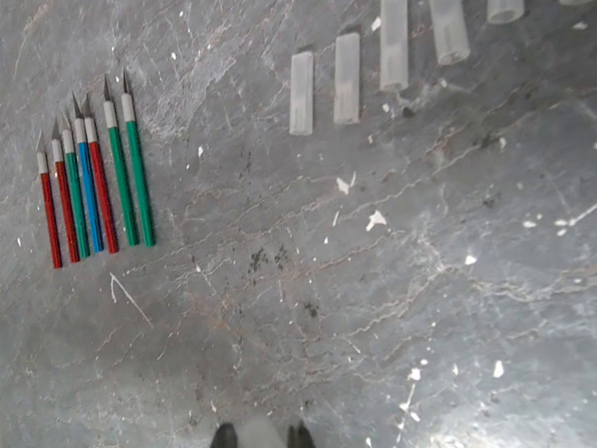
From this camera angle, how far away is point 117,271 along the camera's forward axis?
34.6 cm

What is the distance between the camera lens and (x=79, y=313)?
391 millimetres

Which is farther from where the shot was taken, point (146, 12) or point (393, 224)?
point (146, 12)

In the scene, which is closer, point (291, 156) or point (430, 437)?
point (430, 437)

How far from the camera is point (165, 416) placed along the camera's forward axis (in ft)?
1.063

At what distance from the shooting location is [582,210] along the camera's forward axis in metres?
0.165

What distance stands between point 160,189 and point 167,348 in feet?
0.382

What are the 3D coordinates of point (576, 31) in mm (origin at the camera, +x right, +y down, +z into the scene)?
(103, -67, 160)

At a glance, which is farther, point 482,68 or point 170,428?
point 170,428

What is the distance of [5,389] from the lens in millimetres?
526

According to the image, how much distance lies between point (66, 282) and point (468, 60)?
40.2 cm

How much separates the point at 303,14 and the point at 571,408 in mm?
211

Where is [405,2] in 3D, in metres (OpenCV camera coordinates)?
(0.048, -0.095, 0.189)

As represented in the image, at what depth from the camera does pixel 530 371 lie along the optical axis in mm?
180

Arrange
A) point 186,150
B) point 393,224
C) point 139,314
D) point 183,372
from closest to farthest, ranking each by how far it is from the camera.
1. point 393,224
2. point 186,150
3. point 183,372
4. point 139,314

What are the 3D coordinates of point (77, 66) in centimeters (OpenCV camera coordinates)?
(-20.4, -13.5, 35.5)

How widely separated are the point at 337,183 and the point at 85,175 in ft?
0.823

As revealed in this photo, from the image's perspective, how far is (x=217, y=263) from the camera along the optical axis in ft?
0.909

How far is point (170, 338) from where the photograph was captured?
1.027ft

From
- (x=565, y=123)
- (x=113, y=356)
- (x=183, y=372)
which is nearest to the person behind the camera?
(x=565, y=123)

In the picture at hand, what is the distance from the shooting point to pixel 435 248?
19.6cm

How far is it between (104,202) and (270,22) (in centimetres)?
20.7

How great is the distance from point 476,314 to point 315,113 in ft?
0.402
